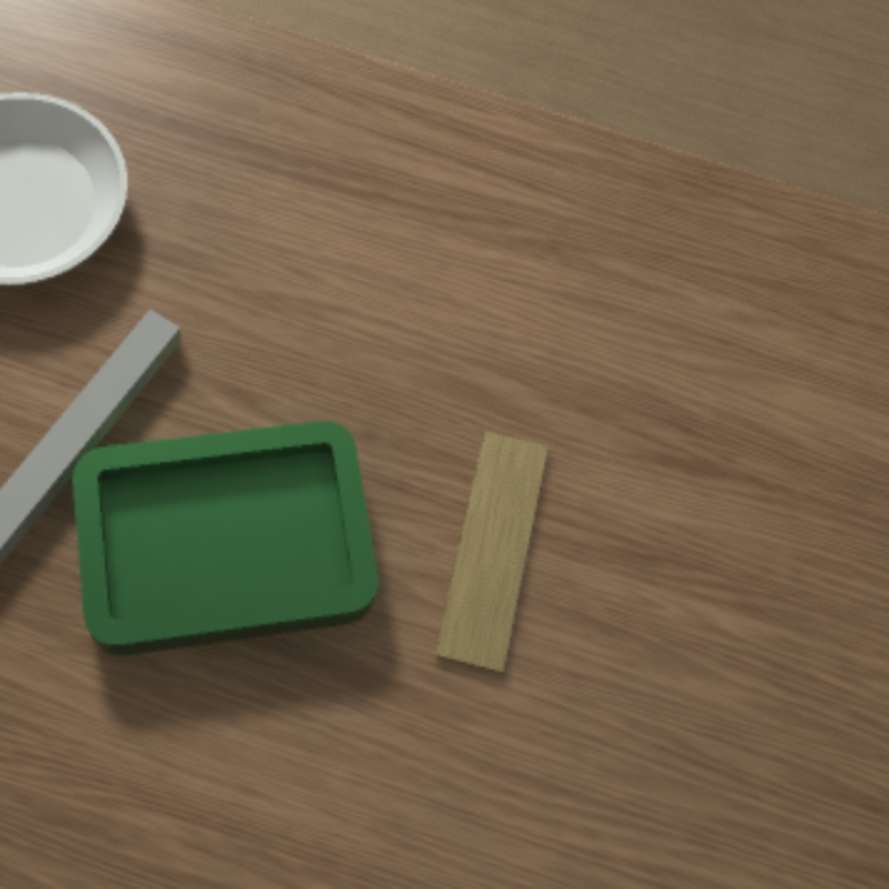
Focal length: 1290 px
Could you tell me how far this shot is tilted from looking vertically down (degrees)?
23 degrees

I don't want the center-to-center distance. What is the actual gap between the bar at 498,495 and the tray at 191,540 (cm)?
2.6 cm

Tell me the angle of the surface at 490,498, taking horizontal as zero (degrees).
0 degrees

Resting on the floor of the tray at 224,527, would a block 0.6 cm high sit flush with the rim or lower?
yes

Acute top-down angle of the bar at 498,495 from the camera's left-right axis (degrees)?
78 degrees

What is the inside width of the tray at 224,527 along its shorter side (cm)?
5.6 cm

